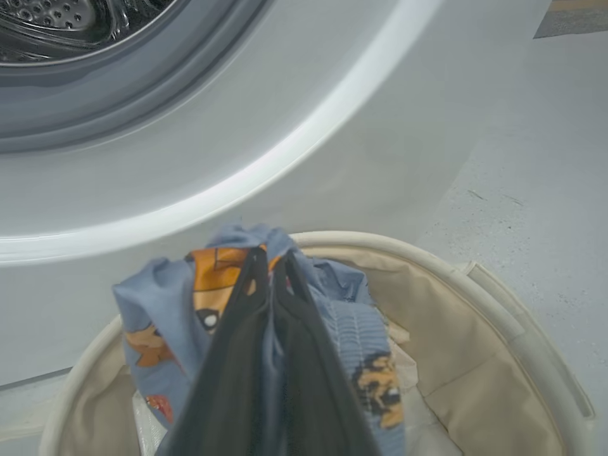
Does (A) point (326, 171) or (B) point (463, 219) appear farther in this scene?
(B) point (463, 219)

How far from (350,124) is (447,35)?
0.235 feet

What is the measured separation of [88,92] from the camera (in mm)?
166

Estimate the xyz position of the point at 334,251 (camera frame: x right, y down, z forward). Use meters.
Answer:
(0.024, 0.019, 0.255)

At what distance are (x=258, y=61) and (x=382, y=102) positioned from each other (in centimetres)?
8.1

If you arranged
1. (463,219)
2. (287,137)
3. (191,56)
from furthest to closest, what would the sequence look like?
(463,219) → (287,137) → (191,56)

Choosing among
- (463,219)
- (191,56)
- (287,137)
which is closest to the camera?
(191,56)

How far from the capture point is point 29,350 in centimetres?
30.2

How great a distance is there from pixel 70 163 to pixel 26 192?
40 mm

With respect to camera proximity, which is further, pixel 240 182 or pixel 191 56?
pixel 240 182

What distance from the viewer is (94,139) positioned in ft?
0.565

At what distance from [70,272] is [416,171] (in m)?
0.287

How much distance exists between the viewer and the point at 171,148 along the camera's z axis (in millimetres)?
196

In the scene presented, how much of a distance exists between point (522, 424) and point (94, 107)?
1.067ft

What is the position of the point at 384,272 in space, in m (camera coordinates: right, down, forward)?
(0.068, 0.038, 0.270)

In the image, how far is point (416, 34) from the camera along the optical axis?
17.3cm

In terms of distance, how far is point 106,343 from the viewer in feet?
0.693

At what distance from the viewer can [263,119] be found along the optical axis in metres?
0.200

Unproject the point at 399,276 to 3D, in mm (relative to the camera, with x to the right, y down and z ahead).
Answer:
(79, 41, 264)

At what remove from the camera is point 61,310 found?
0.860 ft

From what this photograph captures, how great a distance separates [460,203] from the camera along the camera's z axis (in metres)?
0.610

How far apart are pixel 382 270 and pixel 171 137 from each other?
19.4cm
